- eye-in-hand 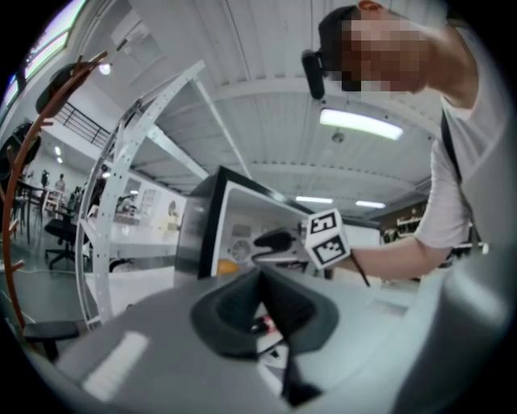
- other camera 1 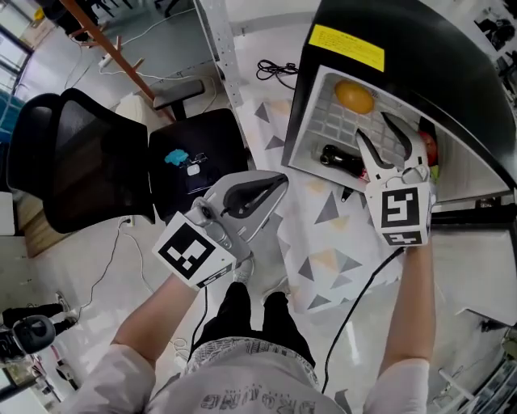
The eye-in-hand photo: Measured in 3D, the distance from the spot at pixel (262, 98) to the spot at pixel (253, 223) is 1749 millimetres.
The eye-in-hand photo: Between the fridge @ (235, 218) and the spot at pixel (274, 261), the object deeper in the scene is the fridge @ (235, 218).
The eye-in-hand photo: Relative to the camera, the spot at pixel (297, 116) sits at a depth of 1531 millimetres.
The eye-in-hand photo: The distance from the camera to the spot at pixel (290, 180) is 3585 millimetres.
